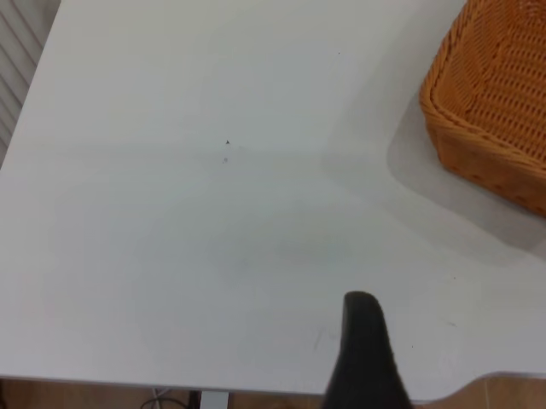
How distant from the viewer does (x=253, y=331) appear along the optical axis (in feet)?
1.402

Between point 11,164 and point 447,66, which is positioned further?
point 11,164

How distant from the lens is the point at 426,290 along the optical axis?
1.438 ft

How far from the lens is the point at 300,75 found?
1.801ft

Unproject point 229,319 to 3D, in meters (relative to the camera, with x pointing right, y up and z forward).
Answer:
(-0.041, -0.090, 0.433)

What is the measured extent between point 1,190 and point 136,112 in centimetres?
14.6

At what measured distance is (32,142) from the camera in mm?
520

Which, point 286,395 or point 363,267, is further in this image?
point 363,267

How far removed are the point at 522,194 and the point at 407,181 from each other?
97 mm

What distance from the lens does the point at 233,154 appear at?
506mm

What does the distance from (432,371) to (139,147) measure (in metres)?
0.333

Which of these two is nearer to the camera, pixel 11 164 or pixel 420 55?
pixel 11 164

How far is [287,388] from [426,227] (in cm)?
18.4

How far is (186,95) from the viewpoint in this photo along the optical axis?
540 mm

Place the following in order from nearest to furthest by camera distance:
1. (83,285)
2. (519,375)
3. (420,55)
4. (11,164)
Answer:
(519,375) < (83,285) < (11,164) < (420,55)

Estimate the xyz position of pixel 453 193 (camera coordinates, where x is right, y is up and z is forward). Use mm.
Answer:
(160, 16, 480)

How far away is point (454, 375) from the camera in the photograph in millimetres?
407

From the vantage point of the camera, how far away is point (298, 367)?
1.357ft

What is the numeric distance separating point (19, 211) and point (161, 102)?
171 millimetres

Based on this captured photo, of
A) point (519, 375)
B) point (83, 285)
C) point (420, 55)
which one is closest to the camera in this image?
point (519, 375)

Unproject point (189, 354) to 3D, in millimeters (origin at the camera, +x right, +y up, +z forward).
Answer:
(-71, -116, 421)

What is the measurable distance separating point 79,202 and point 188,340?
0.170 m

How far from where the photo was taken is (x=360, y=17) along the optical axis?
58.4 cm
